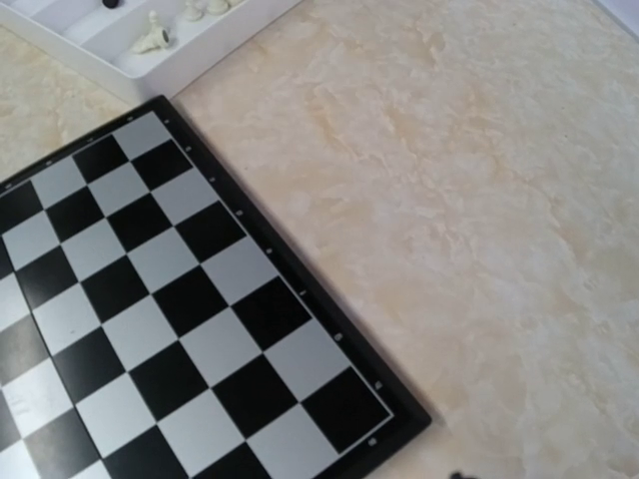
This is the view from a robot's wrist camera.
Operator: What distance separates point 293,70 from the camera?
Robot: 38.7 centimetres.
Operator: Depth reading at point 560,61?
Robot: 40.1 centimetres.
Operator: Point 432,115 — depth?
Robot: 36.3 centimetres.
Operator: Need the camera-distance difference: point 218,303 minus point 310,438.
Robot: 3.6 centimetres.
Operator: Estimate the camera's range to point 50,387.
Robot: 24.1 centimetres.
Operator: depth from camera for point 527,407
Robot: 25.3 centimetres.
